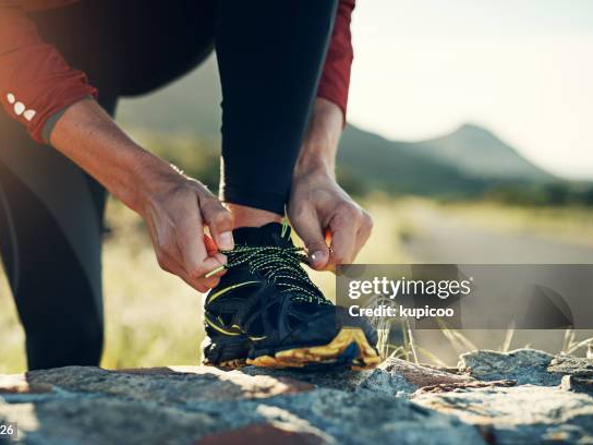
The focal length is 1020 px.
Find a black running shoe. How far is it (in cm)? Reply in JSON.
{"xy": [279, 312], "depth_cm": 106.7}
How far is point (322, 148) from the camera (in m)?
1.258
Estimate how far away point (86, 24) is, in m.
1.339
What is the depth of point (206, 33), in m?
1.380
